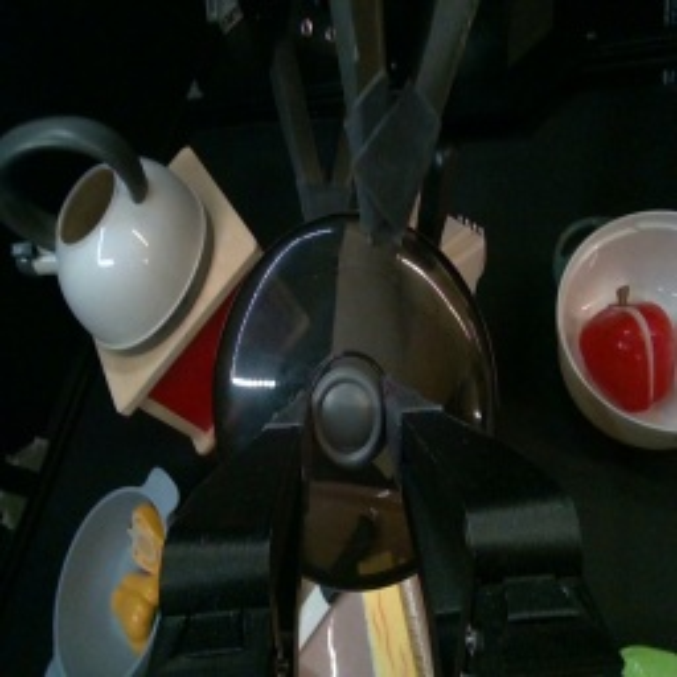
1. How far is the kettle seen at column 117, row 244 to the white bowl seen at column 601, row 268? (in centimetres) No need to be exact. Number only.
35
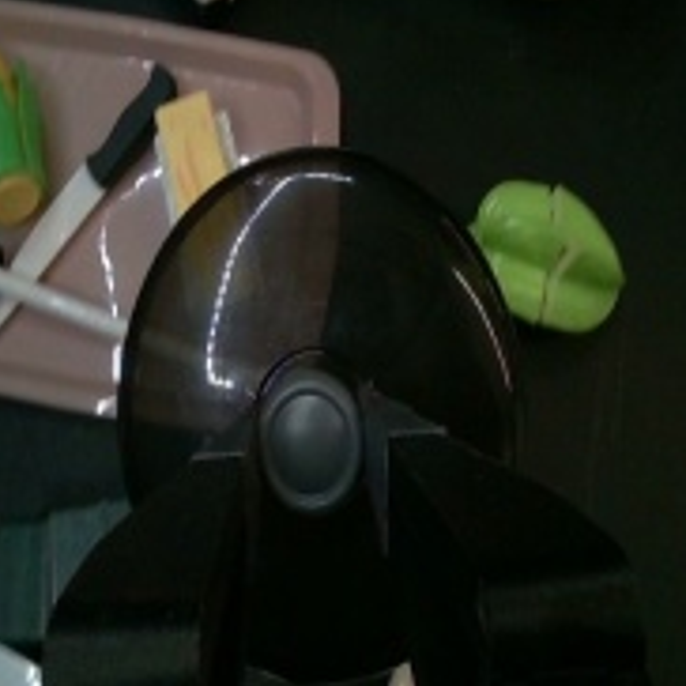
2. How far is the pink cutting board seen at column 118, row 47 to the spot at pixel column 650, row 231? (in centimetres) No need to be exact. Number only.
28
